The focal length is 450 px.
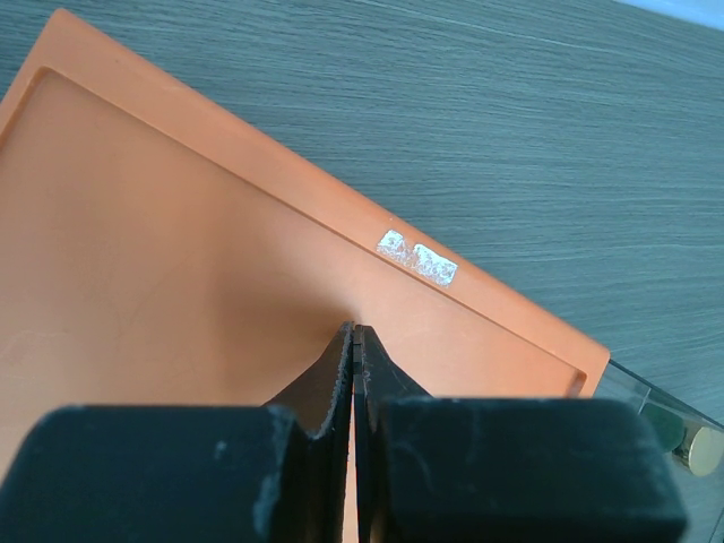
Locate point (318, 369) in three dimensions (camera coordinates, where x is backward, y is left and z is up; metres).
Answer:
(-0.103, 0.010, -0.022)

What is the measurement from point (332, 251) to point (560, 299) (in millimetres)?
268

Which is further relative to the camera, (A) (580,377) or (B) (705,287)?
(B) (705,287)

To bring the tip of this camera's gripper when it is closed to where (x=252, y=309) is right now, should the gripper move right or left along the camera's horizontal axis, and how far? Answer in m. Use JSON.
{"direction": "left", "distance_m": 0.032}

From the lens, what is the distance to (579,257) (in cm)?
35.3

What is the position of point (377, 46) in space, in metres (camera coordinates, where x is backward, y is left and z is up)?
(-0.261, -0.008, 0.134)

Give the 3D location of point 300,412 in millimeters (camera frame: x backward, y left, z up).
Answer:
(-78, 11, -24)

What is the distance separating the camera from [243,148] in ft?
0.424

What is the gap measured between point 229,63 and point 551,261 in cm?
26.3

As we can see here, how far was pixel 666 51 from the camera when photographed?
1.133 feet

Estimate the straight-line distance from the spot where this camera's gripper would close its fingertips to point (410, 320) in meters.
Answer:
0.027

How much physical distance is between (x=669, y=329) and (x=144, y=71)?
467 mm

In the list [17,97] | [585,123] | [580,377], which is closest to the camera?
[17,97]

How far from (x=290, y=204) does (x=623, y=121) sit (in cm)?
32.1

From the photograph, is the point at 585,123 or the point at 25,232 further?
the point at 585,123

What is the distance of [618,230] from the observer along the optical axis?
36.3 cm

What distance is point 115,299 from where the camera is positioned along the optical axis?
0.422ft

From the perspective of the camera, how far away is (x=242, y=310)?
0.464ft

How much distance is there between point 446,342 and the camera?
0.173m

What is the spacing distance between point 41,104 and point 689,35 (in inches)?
17.40

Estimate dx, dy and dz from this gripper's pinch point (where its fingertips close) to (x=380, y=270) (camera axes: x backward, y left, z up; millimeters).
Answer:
(-8, -10, 19)

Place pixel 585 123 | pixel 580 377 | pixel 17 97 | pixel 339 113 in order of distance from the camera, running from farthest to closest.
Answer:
pixel 585 123 > pixel 339 113 > pixel 580 377 > pixel 17 97

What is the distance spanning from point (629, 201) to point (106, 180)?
378 mm

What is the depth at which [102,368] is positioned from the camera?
13.1 cm

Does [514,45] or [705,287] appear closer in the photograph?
[514,45]

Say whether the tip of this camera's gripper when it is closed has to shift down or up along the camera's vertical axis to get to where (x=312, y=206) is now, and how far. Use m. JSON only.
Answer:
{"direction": "up", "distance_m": 0.039}

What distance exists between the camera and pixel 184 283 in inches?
5.27
